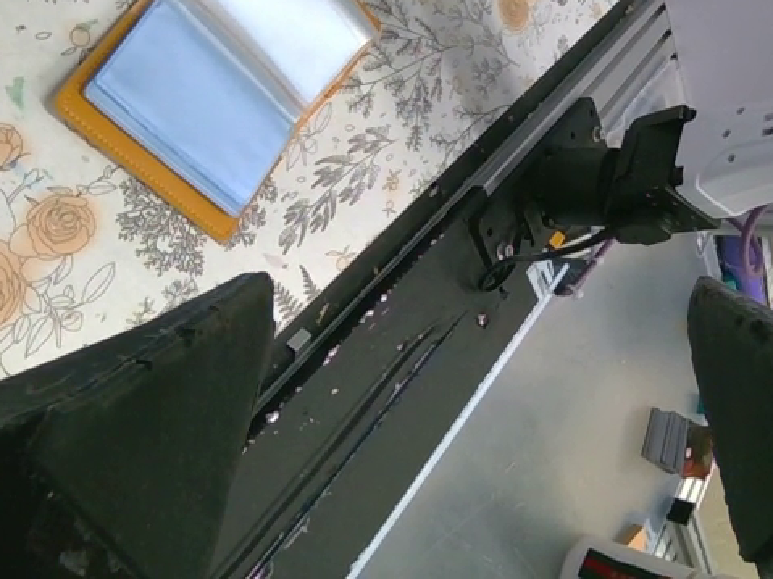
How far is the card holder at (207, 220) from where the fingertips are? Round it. Estimated at 24 centimetres.
